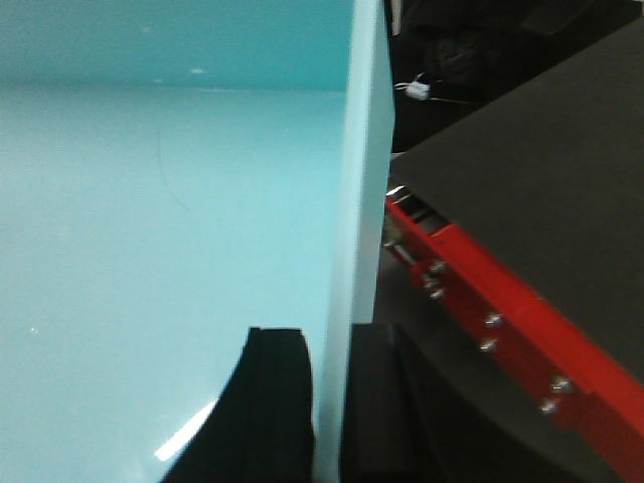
**Question:** Need the camera-distance difference: the point at (513, 189) minus the point at (336, 423).
**Answer:** It's 52.2 cm deeper.

**Question:** How far does the belt at pixel (543, 171) lie from the point of view of this shot?
**Answer:** Depth: 62.5 cm.

**Question:** Tell me how far into the scene the point at (110, 383) sits, measured from the camera.
**Answer:** Somewhere near 20.5 cm.

**Question:** What depth does the camera see the point at (57, 22) at?
**Answer:** 22.4 cm, roughly.

**Question:** Quick check: how far is the belt at pixel (543, 171) from the point at (513, 189)?
**Answer:** That's roughly 4.9 cm.

**Question:** What's the additional depth of the point at (186, 366) compared with the point at (435, 424)?
**Answer:** About 12.9 cm.

**Question:** Please estimate how far the point at (435, 424) lies from the point at (110, 383).
**Answer:** Roughly 16.9 cm.

**Question:** Quick one: depth of the point at (67, 175)?
**Answer:** Around 22.2 cm.

